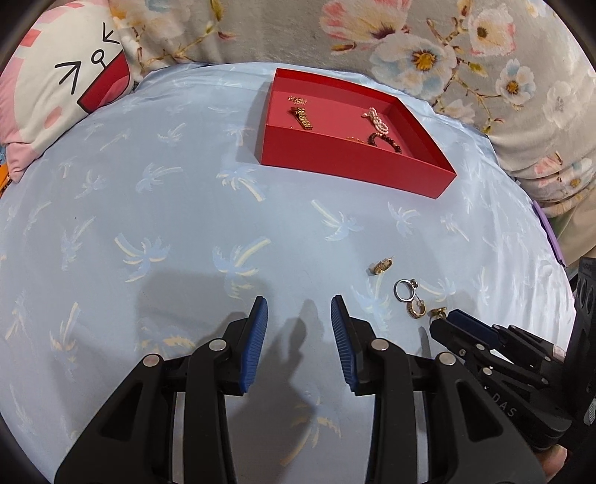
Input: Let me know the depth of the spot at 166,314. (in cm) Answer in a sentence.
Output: The depth of the spot at 166,314 is 12.6 cm.
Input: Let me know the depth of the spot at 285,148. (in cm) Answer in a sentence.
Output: The depth of the spot at 285,148 is 21.2 cm.
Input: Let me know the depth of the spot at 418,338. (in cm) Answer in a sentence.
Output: The depth of the spot at 418,338 is 15.4 cm.
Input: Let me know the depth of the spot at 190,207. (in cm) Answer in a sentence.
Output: The depth of the spot at 190,207 is 17.8 cm.
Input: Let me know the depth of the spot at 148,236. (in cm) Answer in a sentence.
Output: The depth of the spot at 148,236 is 15.3 cm.
